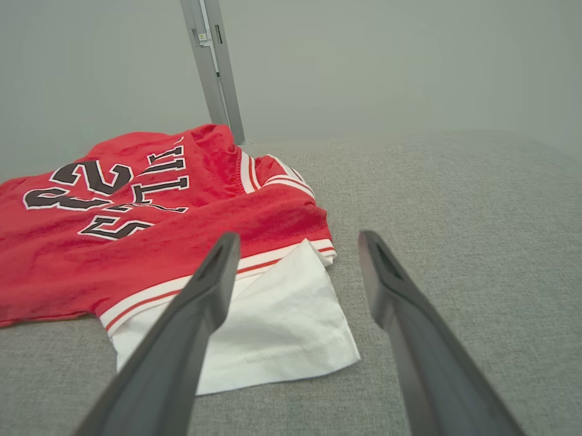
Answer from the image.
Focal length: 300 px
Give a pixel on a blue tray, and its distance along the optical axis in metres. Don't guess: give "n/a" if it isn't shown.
n/a

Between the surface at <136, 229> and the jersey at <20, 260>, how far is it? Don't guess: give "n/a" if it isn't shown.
0.089 metres

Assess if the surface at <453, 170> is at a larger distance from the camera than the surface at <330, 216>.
Yes

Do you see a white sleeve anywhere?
Yes

